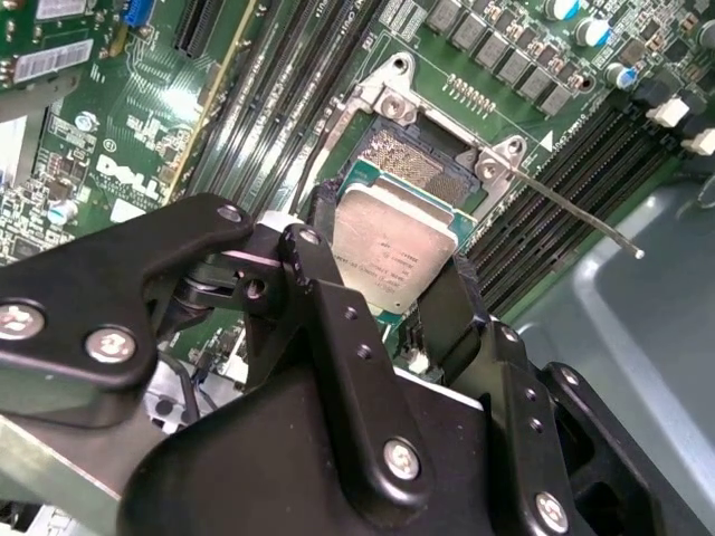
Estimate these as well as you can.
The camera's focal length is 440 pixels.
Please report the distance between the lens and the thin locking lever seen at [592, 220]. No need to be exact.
13cm
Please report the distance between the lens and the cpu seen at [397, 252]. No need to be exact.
15cm
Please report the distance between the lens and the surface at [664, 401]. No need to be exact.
15cm
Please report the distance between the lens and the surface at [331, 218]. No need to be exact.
13cm
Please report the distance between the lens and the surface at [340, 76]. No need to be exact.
16cm
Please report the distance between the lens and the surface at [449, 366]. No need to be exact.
13cm
